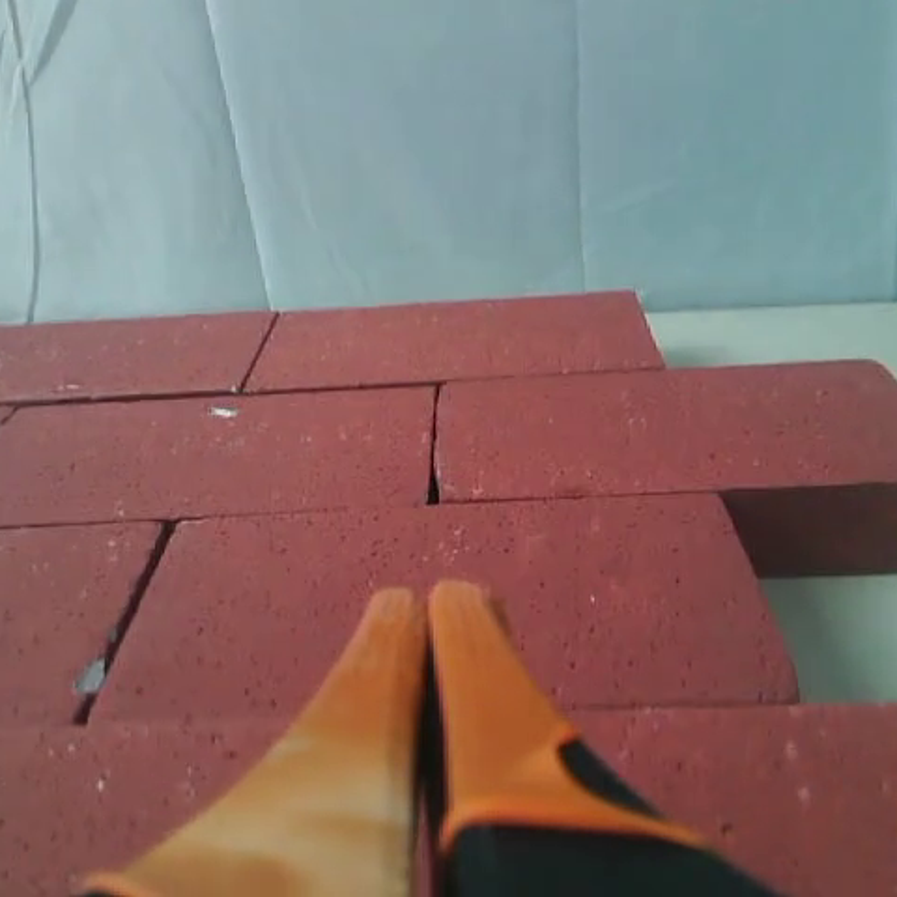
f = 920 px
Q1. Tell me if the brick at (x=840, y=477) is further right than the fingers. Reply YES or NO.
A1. YES.

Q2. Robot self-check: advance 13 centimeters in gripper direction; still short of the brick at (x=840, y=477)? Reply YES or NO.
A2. YES.

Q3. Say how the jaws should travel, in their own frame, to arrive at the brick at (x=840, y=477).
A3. Right 18.0 centimeters, down 9.7 centimeters and forward 26.5 centimeters.

